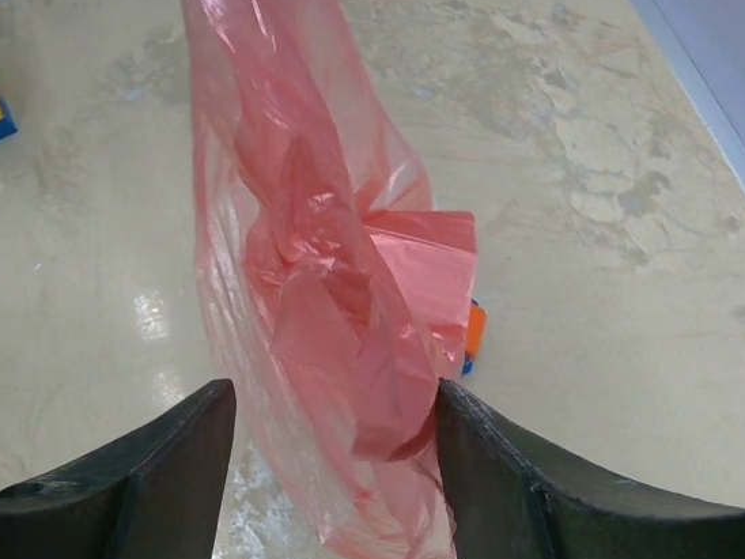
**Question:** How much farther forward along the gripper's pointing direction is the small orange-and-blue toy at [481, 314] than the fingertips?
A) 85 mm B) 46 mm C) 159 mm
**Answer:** C

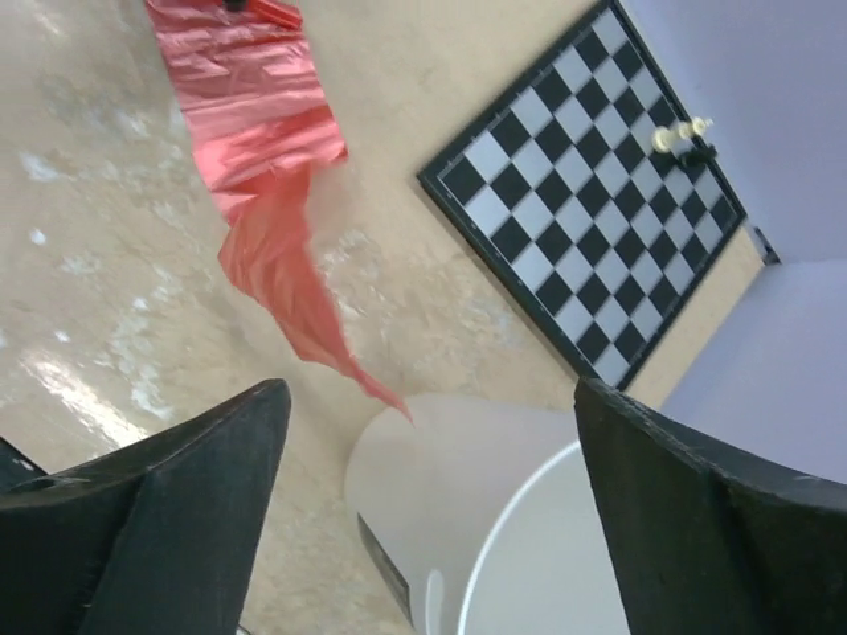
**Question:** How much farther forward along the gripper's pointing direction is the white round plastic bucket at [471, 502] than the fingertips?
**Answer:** 16 mm.

